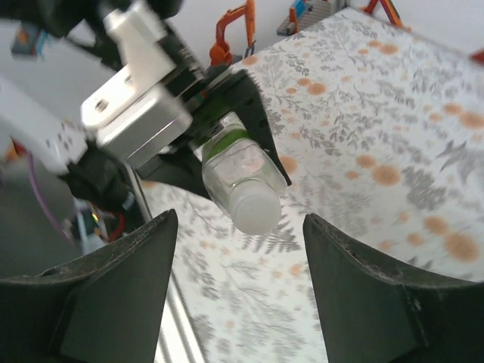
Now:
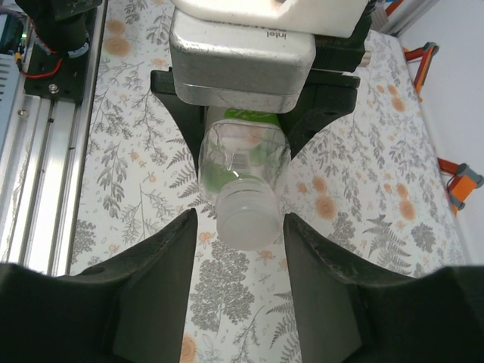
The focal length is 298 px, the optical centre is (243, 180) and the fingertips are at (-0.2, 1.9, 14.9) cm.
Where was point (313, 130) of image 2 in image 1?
[262, 120]
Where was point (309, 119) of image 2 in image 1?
[248, 116]
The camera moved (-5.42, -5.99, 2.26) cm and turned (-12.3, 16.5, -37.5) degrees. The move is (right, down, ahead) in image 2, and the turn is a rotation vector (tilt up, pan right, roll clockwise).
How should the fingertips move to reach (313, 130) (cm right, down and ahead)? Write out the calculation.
Match in image 1: (262, 120)
Lens distortion: small
Corrected for the turn = (262, 120) rotated by (12.3, -16.5, 37.5) degrees = (236, 51)
Shift in y = 51 - 130 = -79 px
Pixels from centre = 51 - 180 = -129 px
Depth = (focal length * move down - pixels from centre * move ahead) / shift = (298 * (-5.99) - (-129) * 2.26) / (-79) = (-1785.02 - (-291.54)) / (-79) = -1493.48 / (-79) = 18.9 cm
Right of the camera = (x - centre x) * depth / focal length = (313 - 243) * 18.9 / 298 = 4.4 cm
Down from the camera = (y - centre y) * depth / focal length = (130 - 180) * 18.9 / 298 = -3.2 cm
Offset = (right, down, depth) - fingertips = (4.4, -3.2, 18.9) - (-0.2, 1.9, 14.9) = (4.6, -5.1, 4.0) cm
Would closing now pinch that exact spot? no
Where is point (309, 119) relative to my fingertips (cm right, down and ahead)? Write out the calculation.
Match in image 1: (248, 116)
Lens distortion: small
Corrected for the turn = (248, 116) rotated by (12.3, -16.5, 37.5) degrees = (227, 37)
Shift in x = 227 - 309 = -82 px
Pixels from centre = 227 - 243 = -16 px
Depth = (focal length * move right - pixels from centre * move ahead) / shift = (298 * (-5.42) - (-16) * 2.26) / (-82) = (-1615.16 - (-36.16)) / (-82) = -1579 / (-82) = 19.3 cm
Right of the camera = (x - centre x) * depth / focal length = (309 - 243) * 19.3 / 298 = 4.3 cm
Down from the camera = (y - centre y) * depth / focal length = (119 - 180) * 19.3 / 298 = -4.0 cm
Offset = (right, down, depth) - fingertips = (4.3, -4.0, 19.3) - (-0.2, 1.9, 14.9) = (4.5, -5.9, 4.4) cm
Would closing now pinch that exact spot? no
